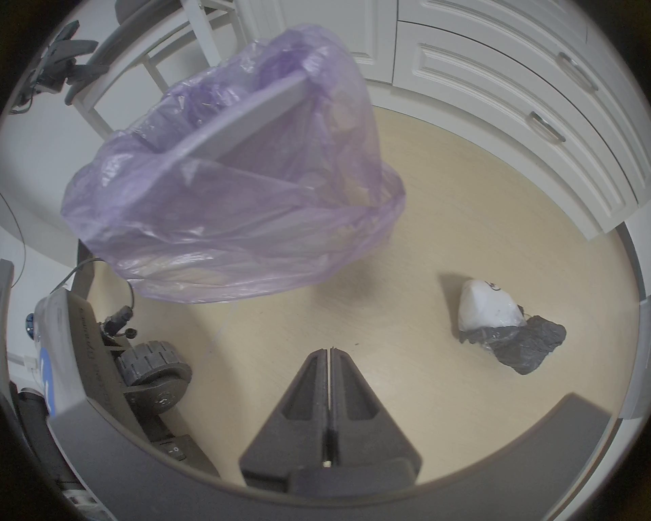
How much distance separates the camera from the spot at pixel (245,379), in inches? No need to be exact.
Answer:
9 in.
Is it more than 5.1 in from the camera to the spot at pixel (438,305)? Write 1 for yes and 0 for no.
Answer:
1
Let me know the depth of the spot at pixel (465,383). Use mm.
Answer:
188 mm.
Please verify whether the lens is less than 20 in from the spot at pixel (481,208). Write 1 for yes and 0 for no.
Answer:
1
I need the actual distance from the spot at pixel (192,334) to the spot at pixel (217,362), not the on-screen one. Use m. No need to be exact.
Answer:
0.08 m.
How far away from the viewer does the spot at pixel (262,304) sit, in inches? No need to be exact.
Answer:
11 in.
